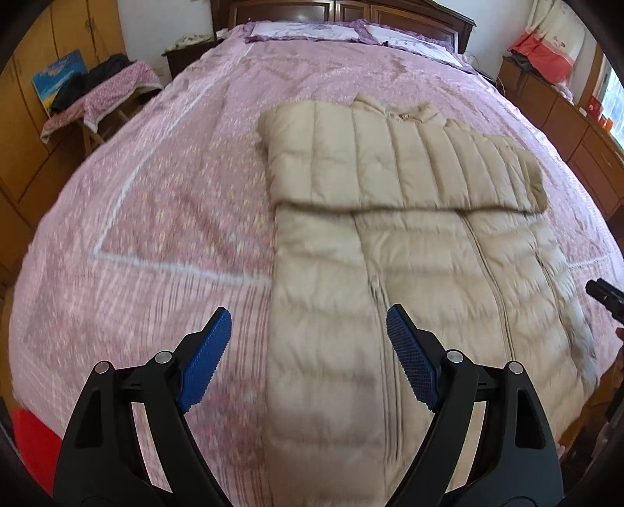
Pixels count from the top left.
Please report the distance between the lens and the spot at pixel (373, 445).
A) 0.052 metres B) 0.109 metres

B

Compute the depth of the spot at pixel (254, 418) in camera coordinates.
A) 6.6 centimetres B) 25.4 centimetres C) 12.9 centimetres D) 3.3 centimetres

C

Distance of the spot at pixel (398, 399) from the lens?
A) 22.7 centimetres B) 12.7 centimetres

B

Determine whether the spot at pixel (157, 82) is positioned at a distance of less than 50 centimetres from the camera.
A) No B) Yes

A

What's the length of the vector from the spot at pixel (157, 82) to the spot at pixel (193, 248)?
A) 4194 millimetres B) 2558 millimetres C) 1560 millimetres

C

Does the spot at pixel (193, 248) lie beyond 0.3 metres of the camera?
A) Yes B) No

B

